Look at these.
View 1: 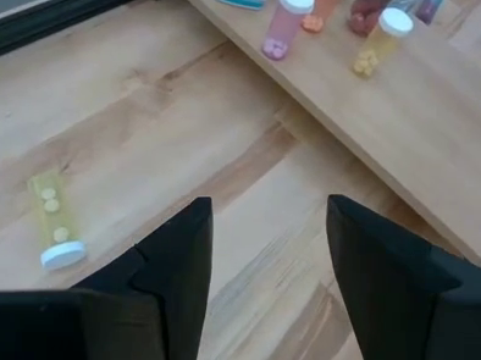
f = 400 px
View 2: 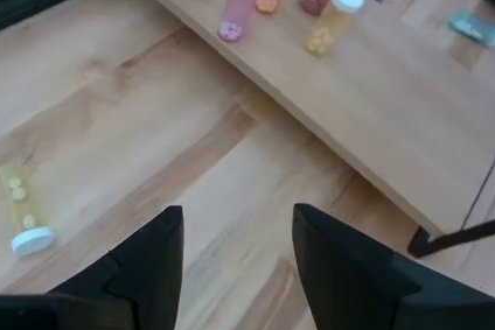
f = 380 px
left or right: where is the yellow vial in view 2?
Right.
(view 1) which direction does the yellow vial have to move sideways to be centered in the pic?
Left.
